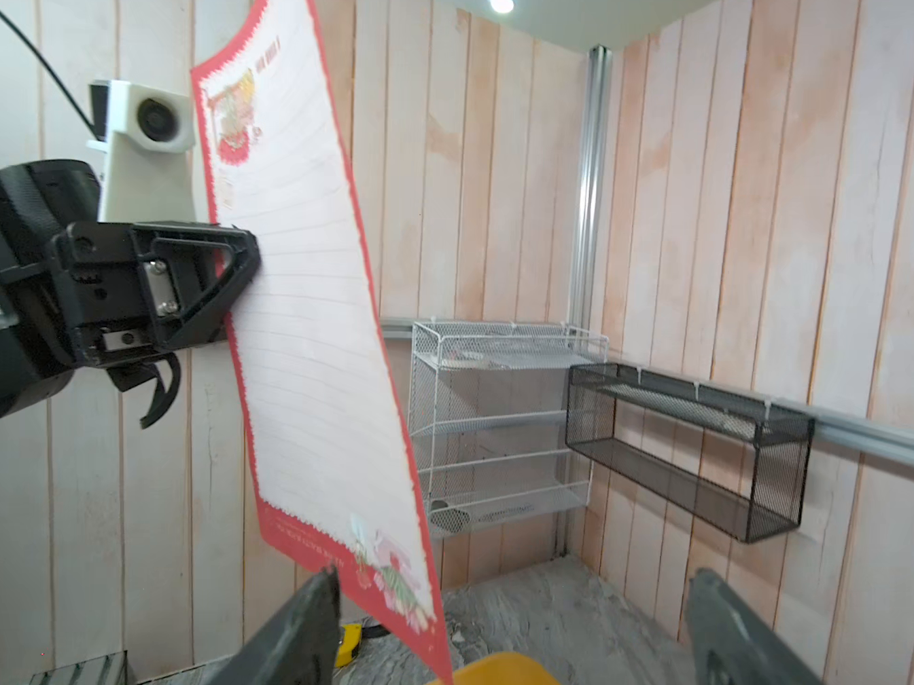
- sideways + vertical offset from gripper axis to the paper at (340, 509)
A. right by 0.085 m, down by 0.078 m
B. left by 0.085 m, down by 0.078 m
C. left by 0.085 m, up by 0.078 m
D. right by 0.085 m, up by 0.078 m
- B
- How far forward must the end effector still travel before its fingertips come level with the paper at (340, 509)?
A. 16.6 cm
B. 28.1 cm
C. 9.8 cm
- C
